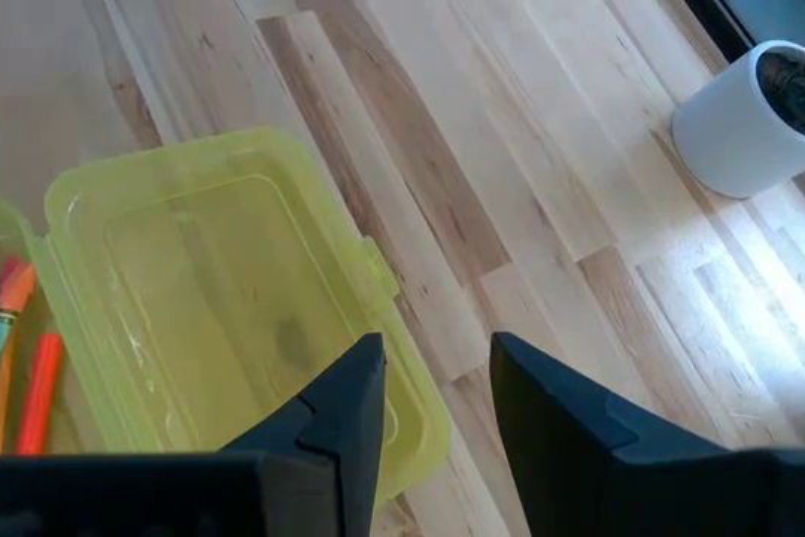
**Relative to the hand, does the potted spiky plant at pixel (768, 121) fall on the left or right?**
Right, judging by the image.

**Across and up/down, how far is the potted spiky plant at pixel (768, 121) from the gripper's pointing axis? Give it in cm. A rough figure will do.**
You'd move 25 centimetres right and 4 centimetres up.

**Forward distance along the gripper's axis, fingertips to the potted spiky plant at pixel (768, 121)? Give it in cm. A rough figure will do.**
26 centimetres from the fingertips.

